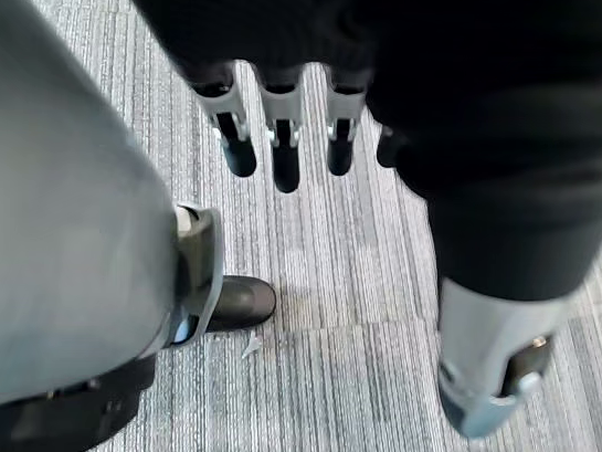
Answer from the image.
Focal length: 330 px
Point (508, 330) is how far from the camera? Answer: 2.6in
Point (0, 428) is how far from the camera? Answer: 3.4in
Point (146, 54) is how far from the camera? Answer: 20.3in
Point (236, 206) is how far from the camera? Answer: 18.5in
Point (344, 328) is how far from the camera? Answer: 17.3in
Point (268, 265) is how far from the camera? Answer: 17.8in
